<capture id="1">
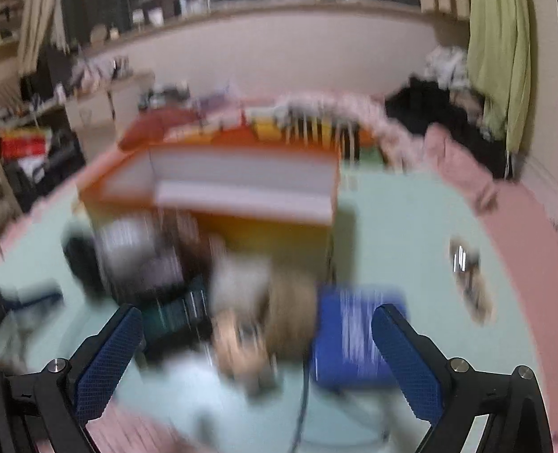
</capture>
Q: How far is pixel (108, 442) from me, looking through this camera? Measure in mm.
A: 99 millimetres
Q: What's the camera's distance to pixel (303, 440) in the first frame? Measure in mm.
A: 115 millimetres
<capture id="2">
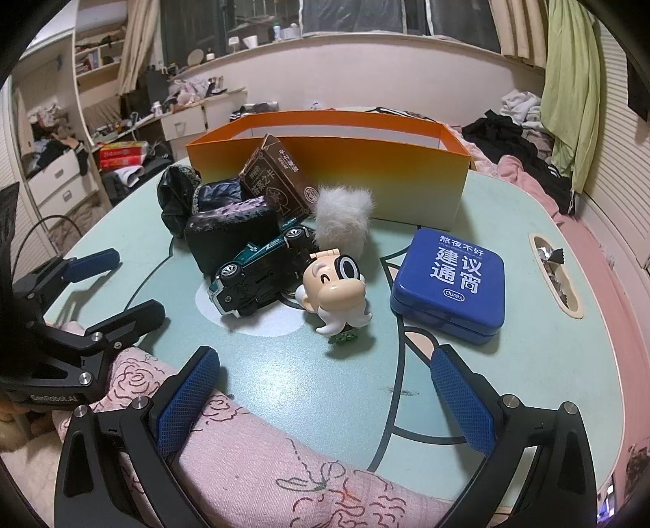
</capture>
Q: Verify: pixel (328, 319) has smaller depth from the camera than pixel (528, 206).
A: yes
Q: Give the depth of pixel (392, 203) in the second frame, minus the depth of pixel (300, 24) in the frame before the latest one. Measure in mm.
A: -922 millimetres
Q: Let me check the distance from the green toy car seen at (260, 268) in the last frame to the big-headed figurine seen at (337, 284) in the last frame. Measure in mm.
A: 46 millimetres
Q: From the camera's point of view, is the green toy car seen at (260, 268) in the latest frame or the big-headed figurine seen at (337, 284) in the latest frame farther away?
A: the green toy car
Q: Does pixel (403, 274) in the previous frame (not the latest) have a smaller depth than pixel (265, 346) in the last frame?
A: no
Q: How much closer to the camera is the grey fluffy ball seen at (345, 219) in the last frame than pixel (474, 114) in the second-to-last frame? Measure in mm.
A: 784 millimetres
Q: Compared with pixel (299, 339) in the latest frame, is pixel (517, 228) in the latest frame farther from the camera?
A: yes
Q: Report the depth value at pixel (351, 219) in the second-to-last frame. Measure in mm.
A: 274 millimetres
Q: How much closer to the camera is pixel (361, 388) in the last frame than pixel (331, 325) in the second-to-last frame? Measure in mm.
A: 55 millimetres
